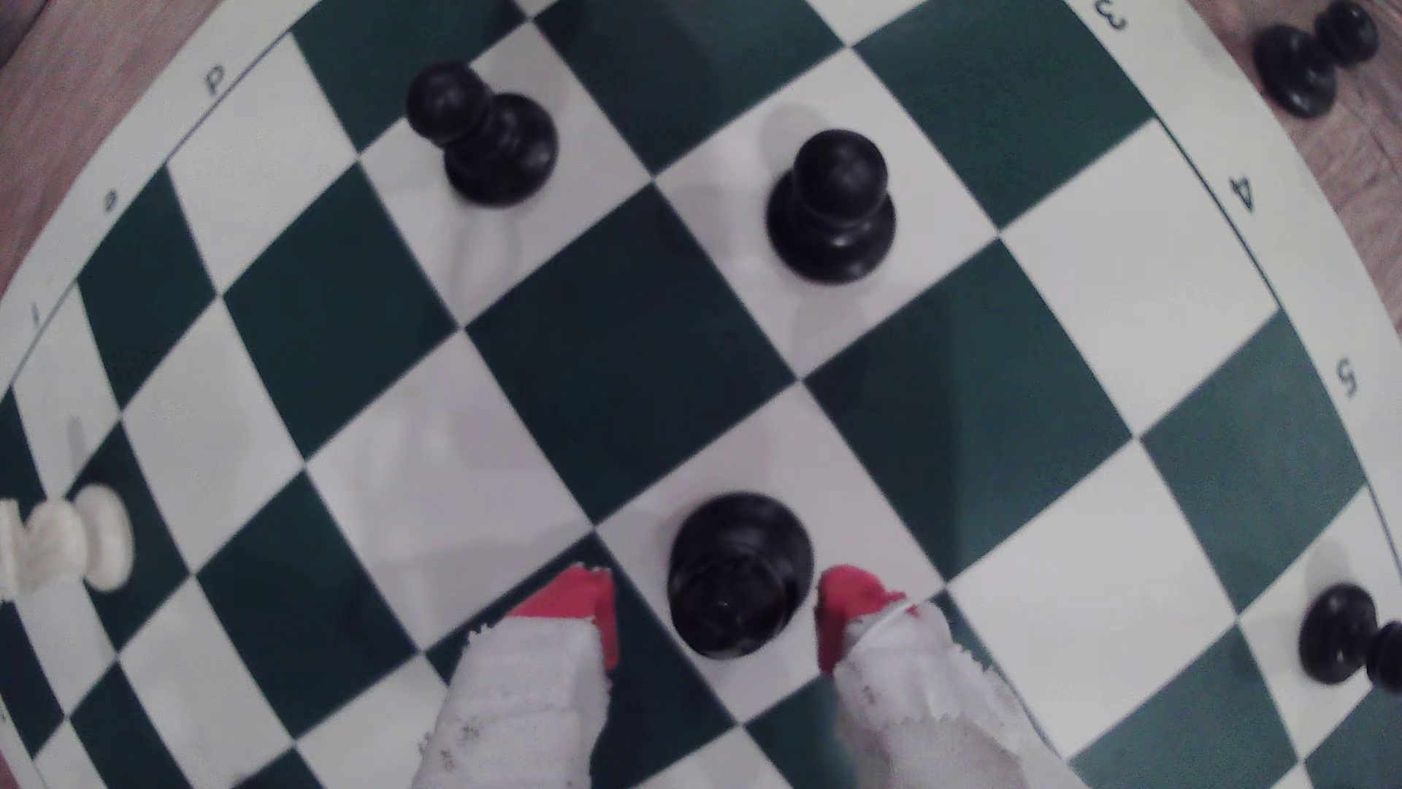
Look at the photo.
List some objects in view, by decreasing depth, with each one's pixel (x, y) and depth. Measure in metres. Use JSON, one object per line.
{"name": "green white chessboard", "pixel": [373, 323], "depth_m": 0.135}
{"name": "white chess piece", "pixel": [90, 538], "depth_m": 0.129}
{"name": "black chess piece", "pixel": [499, 150], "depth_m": 0.123}
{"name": "black chess piece", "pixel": [1296, 71], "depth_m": 0.116}
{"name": "black chess piece", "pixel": [1341, 634], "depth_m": 0.113}
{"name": "black chess piece", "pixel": [830, 218], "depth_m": 0.106}
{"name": "black chess piece", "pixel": [741, 565], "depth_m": 0.105}

